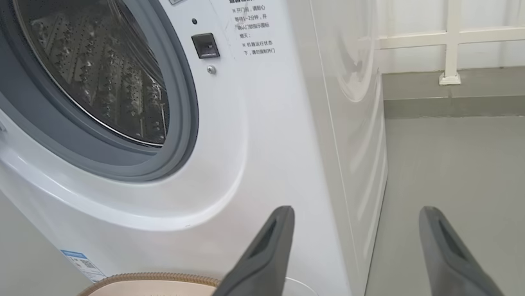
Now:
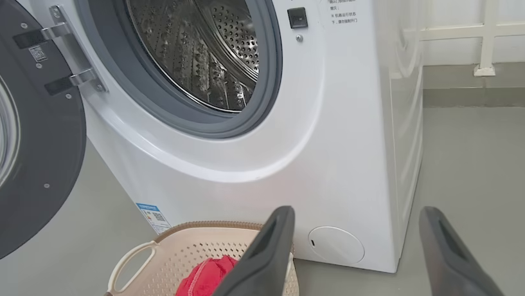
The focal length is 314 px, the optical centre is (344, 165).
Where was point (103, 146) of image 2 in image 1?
[10, 190]
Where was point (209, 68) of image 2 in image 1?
[144, 89]
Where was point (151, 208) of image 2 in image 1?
[78, 255]
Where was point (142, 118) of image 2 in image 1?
[49, 159]
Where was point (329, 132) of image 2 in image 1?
[260, 178]
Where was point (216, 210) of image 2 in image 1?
[148, 259]
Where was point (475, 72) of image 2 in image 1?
[441, 80]
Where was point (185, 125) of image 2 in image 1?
[98, 167]
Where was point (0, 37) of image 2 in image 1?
out of view
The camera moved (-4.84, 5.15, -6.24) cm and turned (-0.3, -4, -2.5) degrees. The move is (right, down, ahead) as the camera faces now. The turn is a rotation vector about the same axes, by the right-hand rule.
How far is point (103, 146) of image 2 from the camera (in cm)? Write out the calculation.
Match in image 1: (10, 190)
Lens distortion: too large to triangulate
Estimated depth ≈ 58.0 cm
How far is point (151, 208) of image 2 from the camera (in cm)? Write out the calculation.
Match in image 1: (78, 255)
Lens distortion: too large to triangulate
Estimated depth ≈ 66.6 cm
